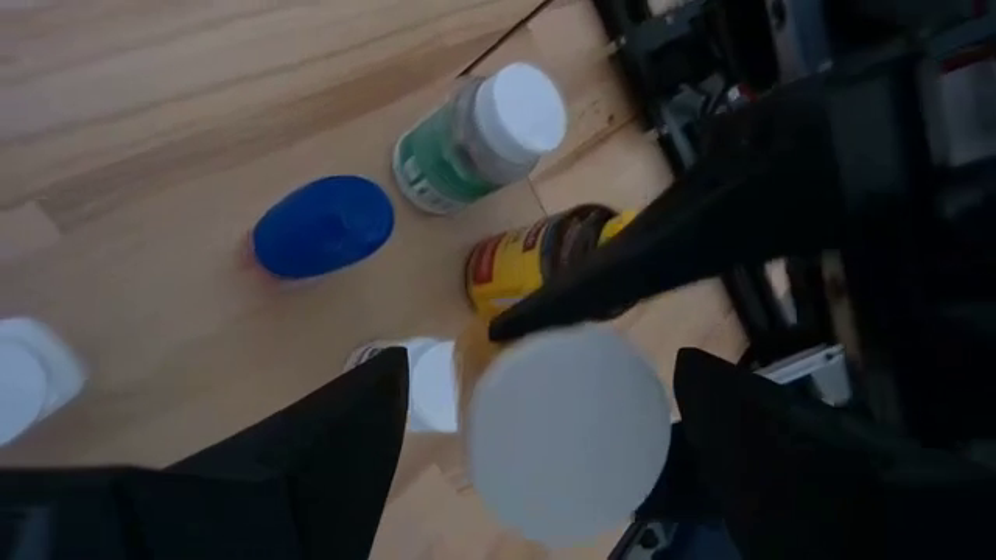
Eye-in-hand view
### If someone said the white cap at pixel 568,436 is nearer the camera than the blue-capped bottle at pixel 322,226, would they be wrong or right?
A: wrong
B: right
B: right

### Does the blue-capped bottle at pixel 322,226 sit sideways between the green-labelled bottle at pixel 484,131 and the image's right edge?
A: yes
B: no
B: no

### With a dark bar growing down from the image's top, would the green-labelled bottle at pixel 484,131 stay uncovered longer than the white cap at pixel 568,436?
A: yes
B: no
B: no

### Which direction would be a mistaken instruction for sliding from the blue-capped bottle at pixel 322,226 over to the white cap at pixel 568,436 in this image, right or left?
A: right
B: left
B: left

